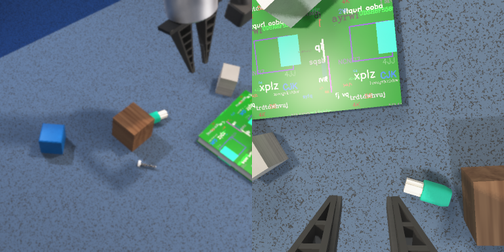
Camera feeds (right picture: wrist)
### how much to move the arm left or right and up or down so it lines up with the block near (497, 204)
Use mm.
right: 93 mm, then down: 44 mm

### Please estimate the fingertips' distance from the plug. Use mm.
123 mm

### What's the depth of the block near (497, 204) in this frame (mm)?
199 mm

